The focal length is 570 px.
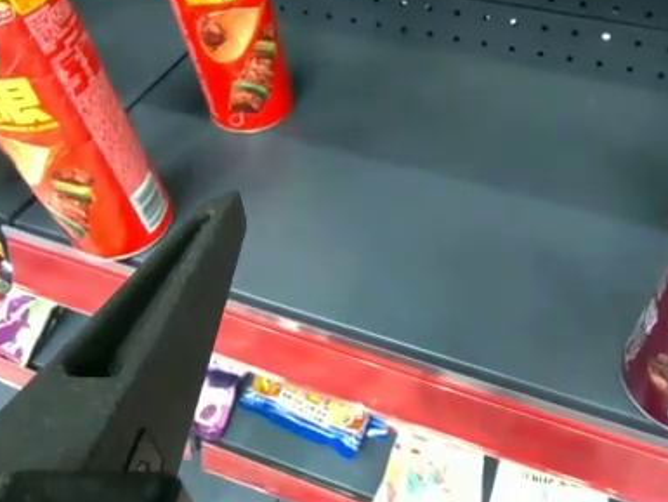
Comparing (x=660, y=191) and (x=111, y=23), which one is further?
(x=111, y=23)

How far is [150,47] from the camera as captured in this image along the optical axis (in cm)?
54.8

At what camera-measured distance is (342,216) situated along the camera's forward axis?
387 mm

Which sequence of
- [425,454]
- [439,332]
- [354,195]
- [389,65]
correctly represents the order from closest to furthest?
[439,332] → [354,195] → [389,65] → [425,454]

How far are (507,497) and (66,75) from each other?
583mm

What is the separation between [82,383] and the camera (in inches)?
3.23

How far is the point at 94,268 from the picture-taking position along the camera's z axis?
389mm

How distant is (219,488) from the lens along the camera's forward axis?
103.1 cm

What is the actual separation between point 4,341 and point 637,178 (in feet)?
2.738

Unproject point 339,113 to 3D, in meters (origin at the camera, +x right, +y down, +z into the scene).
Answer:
(0.006, -0.109, 0.454)

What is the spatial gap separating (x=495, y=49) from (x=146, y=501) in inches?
18.85

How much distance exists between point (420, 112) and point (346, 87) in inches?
2.75

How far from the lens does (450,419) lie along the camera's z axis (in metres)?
0.313

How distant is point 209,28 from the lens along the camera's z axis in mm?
386

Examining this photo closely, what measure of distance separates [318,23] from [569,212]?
30.5 cm

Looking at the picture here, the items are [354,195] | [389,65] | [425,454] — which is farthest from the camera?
[425,454]

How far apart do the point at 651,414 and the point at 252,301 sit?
0.741 ft

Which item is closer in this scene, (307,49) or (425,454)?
(307,49)

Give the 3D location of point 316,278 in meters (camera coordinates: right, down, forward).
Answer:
(-0.009, 0.017, 0.358)

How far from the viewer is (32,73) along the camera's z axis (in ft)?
0.902

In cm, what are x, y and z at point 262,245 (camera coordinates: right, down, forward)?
(-4.4, -0.3, 38.0)

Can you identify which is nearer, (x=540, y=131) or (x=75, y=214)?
(x=75, y=214)

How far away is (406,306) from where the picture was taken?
1.102 feet
